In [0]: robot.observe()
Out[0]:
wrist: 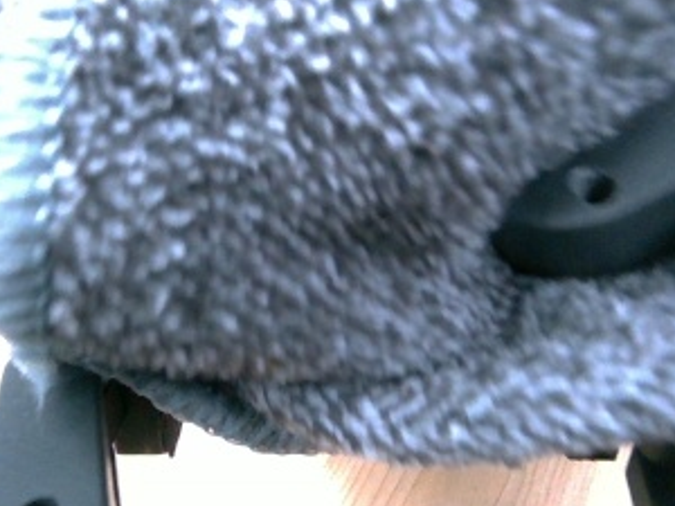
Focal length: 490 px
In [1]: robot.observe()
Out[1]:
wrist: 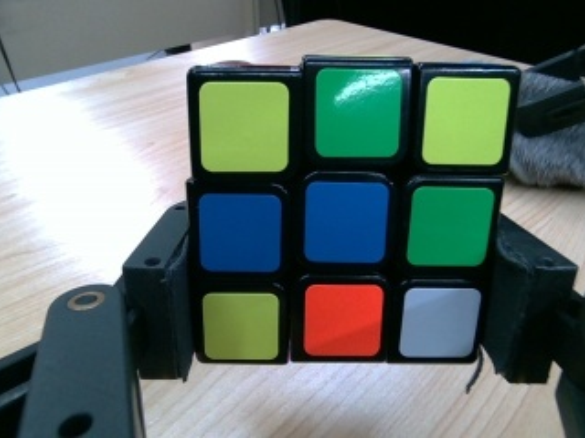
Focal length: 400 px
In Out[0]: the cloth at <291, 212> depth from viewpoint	62 mm.
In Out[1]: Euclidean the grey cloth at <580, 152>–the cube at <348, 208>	238 mm.
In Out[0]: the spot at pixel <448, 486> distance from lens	152 mm.
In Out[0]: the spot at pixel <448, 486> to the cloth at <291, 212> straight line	125 mm.
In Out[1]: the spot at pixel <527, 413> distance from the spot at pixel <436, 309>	94 mm.
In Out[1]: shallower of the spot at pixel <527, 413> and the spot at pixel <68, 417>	The spot at pixel <68, 417>.
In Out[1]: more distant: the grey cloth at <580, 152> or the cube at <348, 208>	The grey cloth.
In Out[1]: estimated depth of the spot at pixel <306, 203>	82 mm.
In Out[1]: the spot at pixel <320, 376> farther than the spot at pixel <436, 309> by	68 mm.
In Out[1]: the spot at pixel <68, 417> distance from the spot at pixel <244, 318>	43 mm.
